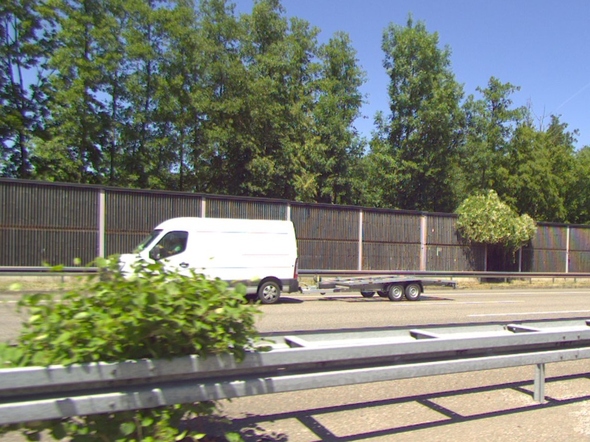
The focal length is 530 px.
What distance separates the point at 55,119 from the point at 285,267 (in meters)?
16.2

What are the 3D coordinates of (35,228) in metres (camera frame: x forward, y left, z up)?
(21.68, 9.71, -0.32)

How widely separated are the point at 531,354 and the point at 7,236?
20.9 meters

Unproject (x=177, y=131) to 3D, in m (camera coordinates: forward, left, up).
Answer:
(29.81, 6.14, 4.52)

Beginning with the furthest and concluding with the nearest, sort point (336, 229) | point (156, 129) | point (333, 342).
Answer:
point (156, 129)
point (336, 229)
point (333, 342)

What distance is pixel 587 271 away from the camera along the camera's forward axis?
31.4m

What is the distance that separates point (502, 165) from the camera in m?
33.2

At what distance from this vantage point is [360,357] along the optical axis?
13.2 ft

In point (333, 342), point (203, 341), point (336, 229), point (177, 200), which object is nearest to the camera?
point (203, 341)

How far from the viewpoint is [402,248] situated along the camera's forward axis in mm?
28269

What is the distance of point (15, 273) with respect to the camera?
21.3 meters

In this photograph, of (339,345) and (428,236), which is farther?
(428,236)

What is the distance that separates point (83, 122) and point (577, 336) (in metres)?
22.6

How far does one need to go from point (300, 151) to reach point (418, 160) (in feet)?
23.7

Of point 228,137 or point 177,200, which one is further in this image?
point 228,137

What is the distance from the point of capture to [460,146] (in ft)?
97.5

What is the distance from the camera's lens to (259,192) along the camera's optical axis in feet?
88.5

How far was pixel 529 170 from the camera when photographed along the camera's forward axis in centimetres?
3372

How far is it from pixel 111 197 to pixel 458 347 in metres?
20.3

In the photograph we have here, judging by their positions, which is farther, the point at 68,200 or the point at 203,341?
the point at 68,200

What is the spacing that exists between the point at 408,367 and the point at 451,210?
2602 centimetres

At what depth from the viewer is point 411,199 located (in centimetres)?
3233

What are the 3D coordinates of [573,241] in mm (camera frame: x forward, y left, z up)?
(33737, -18740, -1266)
